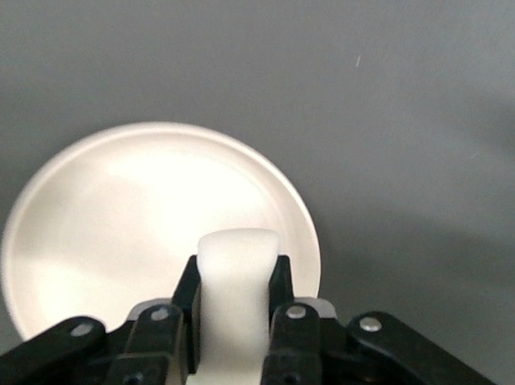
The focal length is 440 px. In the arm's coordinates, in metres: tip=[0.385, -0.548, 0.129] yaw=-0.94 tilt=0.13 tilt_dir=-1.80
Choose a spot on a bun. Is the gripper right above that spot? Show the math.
Bun: at (235, 293)
Where the gripper would land: (240, 299)
Error right in the image ~ -0.002 m
Error up in the image ~ 0.018 m
Image right, in the arm's axes = (cos(yaw), sin(yaw)) = (cos(-0.94), sin(-0.94)) = (0.590, -0.808)
Image up, in the arm's axes = (-sin(yaw), cos(yaw)) = (0.808, 0.590)
Move = error right * image right + error up * image up = -0.002 * (0.590, -0.808) + 0.018 * (0.808, 0.590) = (0.013, 0.012) m
Target = tip + move = (0.385, -0.548) + (0.013, 0.012) = (0.398, -0.536) m
Distance to move = sqrt(0.013**2 + 0.012**2) = 0.018 m
Lined up (within 0.02 m)? 0.018 < 0.02, so yes
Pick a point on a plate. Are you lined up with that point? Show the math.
Plate: at (117, 208)
Where the gripper would land: (240, 299)
Error right in the image ~ -0.078 m
Error up in the image ~ -0.009 m (measured in the arm's xy plane; from this camera angle, the point appears above the landing spot)
Image right, in the arm's axes = (cos(yaw), sin(yaw)) = (cos(-0.94), sin(-0.94)) = (0.590, -0.808)
Image up, in the arm's axes = (-sin(yaw), cos(yaw)) = (0.808, 0.590)
Move = error right * image right + error up * image up = -0.078 * (0.590, -0.808) + (-0.009) * (0.808, 0.590) = (-0.053, 0.058) m
Target = tip + move = (0.385, -0.548) + (-0.053, 0.058) = (0.332, -0.490) m
Distance to move = sqrt((-0.053)**2 + 0.058**2) = 0.079 m
Lined up (within 0.02 m)? 0.079 >= 0.02, so no
